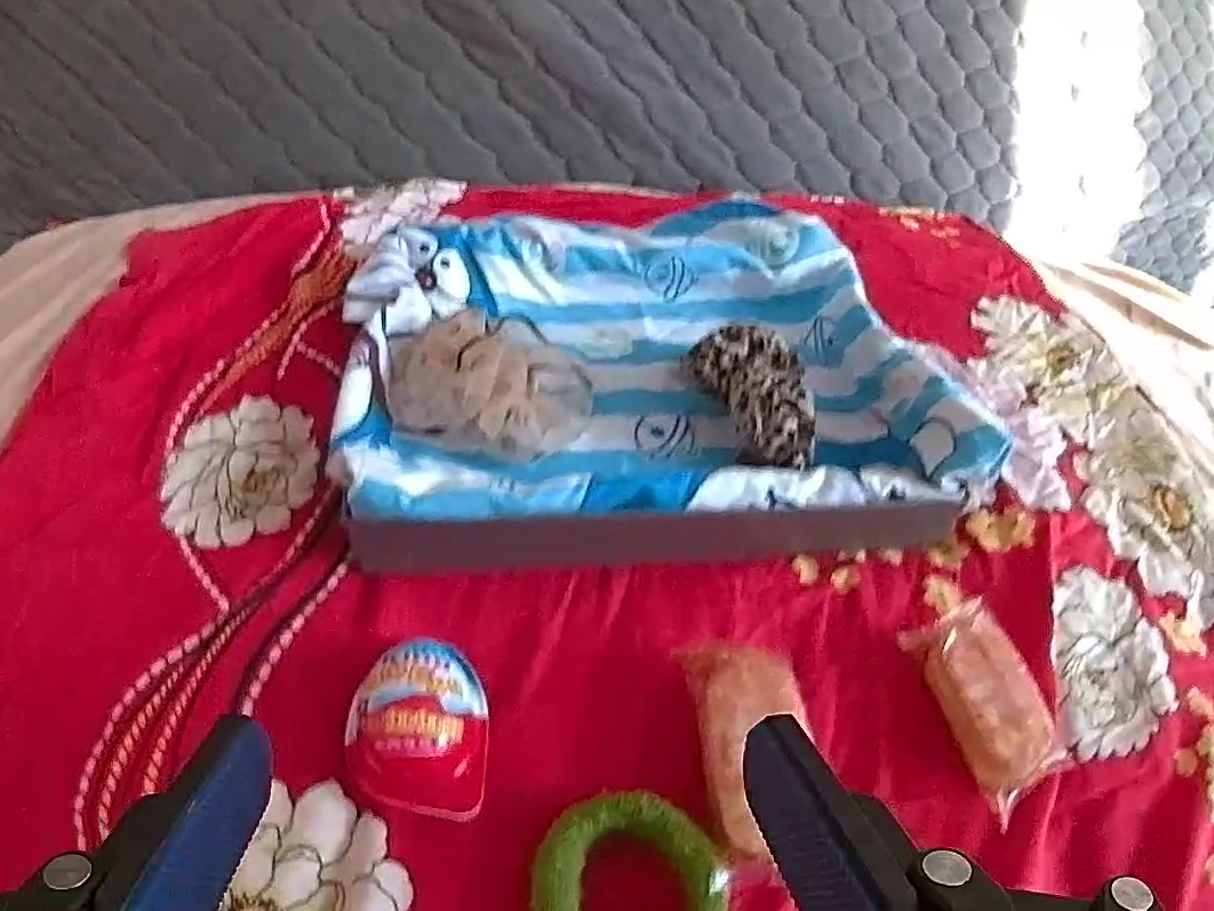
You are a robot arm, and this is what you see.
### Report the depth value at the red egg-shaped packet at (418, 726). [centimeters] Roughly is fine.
24

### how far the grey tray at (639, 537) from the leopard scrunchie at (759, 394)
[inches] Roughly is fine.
4

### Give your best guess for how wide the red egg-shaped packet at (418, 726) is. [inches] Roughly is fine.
2

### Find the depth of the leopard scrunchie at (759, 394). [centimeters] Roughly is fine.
33

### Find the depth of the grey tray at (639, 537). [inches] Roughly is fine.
12

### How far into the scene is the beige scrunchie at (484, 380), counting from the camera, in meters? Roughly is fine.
0.33

